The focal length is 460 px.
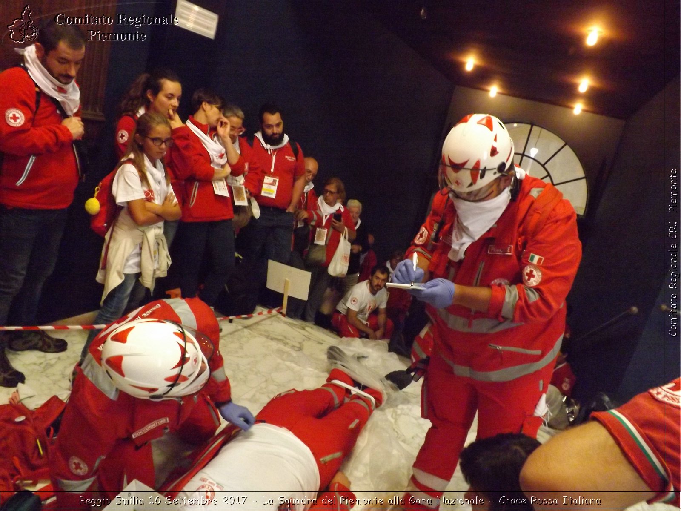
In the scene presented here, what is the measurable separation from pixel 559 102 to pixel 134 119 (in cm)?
572

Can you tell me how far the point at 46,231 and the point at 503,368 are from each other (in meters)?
2.03

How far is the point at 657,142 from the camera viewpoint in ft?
11.9

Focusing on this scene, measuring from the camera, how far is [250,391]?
2430 mm

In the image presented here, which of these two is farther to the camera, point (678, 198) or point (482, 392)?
point (678, 198)

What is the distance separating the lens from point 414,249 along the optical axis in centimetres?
175

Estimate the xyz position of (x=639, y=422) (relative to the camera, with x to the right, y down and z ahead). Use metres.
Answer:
(0.44, 0.24, 0.68)

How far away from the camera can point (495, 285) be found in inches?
56.7

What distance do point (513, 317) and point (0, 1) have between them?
7.40 ft

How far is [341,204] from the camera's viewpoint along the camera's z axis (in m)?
3.71

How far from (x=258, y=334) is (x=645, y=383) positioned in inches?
93.3

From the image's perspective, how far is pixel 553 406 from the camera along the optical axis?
292 cm

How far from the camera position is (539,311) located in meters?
1.36

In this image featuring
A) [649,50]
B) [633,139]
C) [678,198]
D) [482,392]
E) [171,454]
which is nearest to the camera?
[482,392]

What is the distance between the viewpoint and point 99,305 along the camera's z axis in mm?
2777

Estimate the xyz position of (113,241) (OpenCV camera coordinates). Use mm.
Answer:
(-1077, -68, 2188)

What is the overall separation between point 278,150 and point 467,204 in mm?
2010

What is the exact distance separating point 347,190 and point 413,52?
1.81 metres

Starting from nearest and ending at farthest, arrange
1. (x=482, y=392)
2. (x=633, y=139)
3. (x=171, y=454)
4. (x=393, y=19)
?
(x=482, y=392) → (x=171, y=454) → (x=393, y=19) → (x=633, y=139)

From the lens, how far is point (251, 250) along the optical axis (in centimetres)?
330

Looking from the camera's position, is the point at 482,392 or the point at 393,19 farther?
the point at 393,19

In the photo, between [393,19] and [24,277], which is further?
[393,19]

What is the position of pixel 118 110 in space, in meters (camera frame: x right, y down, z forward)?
(-1.13, -0.74, 2.35)
